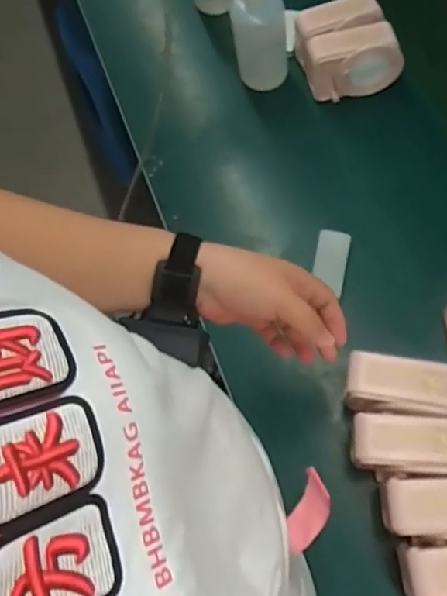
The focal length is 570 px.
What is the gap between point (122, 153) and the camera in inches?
77.47

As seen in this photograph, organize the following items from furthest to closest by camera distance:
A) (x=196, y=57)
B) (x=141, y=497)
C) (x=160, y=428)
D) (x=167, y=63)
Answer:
1. (x=196, y=57)
2. (x=167, y=63)
3. (x=160, y=428)
4. (x=141, y=497)

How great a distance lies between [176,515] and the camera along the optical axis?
28.8cm

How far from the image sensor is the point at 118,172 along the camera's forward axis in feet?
6.744

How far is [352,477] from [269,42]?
22.25 inches

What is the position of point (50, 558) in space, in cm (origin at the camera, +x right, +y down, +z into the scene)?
(-6.3, 9.5, 23.8)

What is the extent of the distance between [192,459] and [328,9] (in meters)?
0.665

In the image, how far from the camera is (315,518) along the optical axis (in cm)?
50.5

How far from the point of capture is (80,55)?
5.139ft

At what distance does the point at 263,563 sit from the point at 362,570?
0.319 metres

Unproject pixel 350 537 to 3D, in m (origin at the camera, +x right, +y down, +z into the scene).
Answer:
(0.140, 0.254, 0.651)

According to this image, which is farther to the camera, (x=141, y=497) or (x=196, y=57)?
(x=196, y=57)

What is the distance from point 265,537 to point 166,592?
140mm

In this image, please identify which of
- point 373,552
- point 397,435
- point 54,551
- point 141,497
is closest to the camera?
point 54,551

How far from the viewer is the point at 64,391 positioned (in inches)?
10.17

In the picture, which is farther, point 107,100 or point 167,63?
point 107,100

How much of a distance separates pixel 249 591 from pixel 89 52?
1494 mm

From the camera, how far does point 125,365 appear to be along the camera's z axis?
29.0 cm

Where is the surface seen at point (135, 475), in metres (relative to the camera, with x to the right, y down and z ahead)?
(-0.037, 0.076, 0.270)

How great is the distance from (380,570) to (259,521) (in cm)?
30.9

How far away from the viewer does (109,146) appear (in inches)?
77.41

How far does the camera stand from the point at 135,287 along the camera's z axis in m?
0.457

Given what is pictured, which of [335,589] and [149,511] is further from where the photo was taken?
[335,589]
